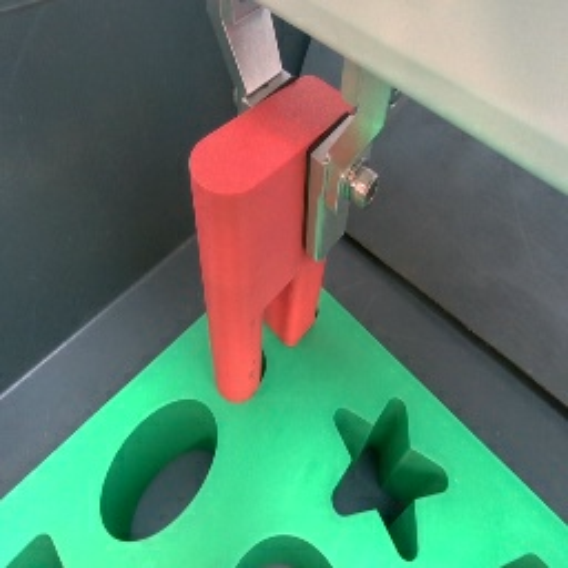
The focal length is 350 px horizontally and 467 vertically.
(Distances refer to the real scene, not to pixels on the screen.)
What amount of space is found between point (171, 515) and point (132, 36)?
21.9 centimetres

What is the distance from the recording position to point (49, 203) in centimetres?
21.0

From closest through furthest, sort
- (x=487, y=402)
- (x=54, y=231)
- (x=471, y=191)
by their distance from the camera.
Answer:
(x=54, y=231)
(x=487, y=402)
(x=471, y=191)

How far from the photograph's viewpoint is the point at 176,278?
10.83 inches

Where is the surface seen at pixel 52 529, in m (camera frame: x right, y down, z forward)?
(-0.093, 0.076, 0.141)

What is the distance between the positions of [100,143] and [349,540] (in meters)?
0.223

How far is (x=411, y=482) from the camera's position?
18.4 centimetres

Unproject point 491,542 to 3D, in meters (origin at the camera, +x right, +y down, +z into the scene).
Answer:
(0.094, 0.085, 0.150)

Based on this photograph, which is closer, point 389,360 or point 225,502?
point 225,502

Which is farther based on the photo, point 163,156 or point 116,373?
point 163,156

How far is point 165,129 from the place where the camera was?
25.3 cm

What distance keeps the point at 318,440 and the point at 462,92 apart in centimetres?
13.3

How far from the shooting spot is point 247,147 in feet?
0.358

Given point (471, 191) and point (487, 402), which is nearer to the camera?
point (487, 402)

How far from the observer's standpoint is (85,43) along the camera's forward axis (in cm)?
20.1

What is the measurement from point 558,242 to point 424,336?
0.327ft

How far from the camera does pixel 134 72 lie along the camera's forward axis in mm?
226

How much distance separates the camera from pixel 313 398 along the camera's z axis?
17.9 cm

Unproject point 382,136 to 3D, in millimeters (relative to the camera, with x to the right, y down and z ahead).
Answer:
(89, -94, 292)

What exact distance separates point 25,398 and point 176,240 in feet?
0.432

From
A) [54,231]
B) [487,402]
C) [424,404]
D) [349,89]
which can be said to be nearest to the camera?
[349,89]

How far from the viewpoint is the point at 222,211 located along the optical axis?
102 millimetres

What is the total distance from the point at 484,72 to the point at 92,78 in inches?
8.64
